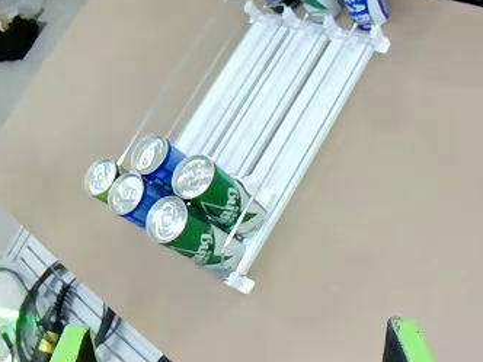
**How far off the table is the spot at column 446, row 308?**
0.0 centimetres

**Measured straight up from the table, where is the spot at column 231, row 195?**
10.1 centimetres

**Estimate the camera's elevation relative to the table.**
55.9 centimetres

